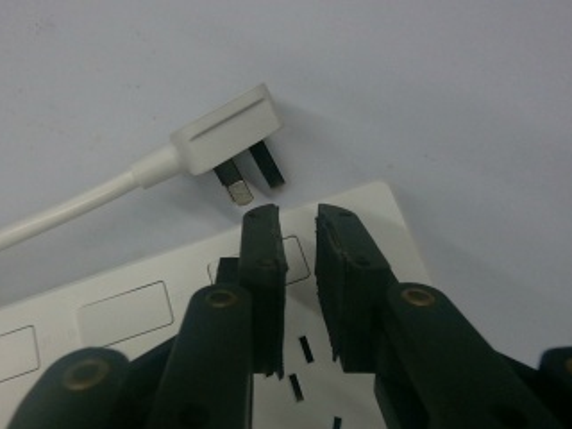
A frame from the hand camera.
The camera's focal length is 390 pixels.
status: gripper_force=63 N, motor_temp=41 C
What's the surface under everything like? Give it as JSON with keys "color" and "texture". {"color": "pale grey-white", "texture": "smooth and plain"}
Depth of pixel column 24, row 267 from the viewer? Round it. 0.15 m
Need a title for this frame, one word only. Plug
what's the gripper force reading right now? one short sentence The gripper force is 63 N.
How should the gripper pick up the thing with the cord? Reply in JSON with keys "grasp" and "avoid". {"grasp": "close on the sides of the white plastic body", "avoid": "squeezing the pins or pulling on the cable"}
Is pixel column 496, row 40 more in the foreground than pixel column 97, row 320? Answer yes or no. No
Depth of the strip at column 108, row 329 from the viewer? Round it. 0.12 m
